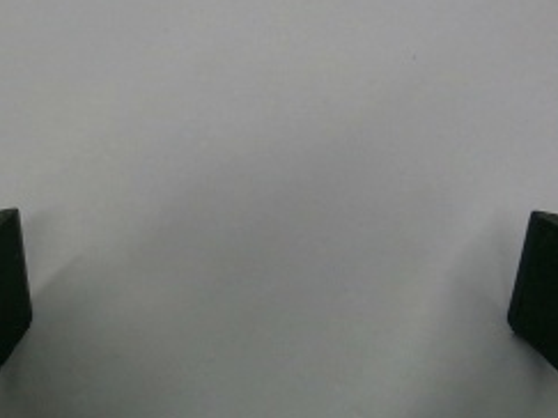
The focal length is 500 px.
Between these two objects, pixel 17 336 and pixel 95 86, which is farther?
pixel 95 86

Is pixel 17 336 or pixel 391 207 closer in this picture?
pixel 17 336

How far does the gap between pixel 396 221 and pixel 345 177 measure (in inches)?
0.57

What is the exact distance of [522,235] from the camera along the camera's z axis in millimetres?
112

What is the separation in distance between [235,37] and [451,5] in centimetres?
6.0

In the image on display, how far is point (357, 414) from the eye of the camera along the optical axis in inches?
3.69

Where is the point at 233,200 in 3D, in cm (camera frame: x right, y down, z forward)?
(-1.0, -0.2, 10.9)

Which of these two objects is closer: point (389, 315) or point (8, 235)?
point (8, 235)

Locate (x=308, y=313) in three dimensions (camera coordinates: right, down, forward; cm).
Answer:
(0.6, 2.1, 10.1)

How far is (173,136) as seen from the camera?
11.5 centimetres

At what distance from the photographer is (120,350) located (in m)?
0.09

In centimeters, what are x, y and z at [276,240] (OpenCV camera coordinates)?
(-0.1, 0.7, 10.6)

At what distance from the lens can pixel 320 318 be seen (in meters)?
0.10

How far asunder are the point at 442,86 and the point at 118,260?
3.47 inches

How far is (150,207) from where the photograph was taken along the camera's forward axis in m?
0.11

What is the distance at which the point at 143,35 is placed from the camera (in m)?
0.13

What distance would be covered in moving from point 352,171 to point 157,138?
4.6 cm

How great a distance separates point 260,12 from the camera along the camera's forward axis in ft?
0.44

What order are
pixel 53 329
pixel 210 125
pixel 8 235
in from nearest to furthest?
pixel 8 235
pixel 53 329
pixel 210 125

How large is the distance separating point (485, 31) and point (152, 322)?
11.3 cm

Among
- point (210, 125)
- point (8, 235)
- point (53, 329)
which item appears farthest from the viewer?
point (210, 125)

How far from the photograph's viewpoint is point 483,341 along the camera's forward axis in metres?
0.10

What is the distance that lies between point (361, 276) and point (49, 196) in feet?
0.23
